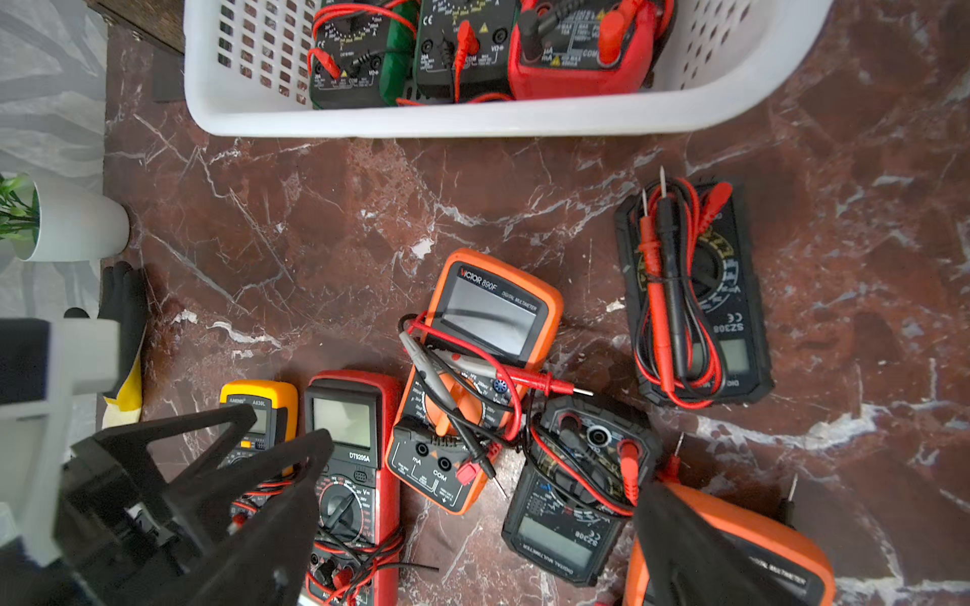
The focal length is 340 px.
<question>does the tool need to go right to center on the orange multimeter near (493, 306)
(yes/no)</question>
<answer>Yes.</answer>
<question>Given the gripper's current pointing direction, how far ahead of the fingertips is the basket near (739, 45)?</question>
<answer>Roughly 10.2 centimetres.</answer>
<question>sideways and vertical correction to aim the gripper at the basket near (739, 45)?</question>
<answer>Right by 10.4 centimetres, up by 11.4 centimetres.</answer>
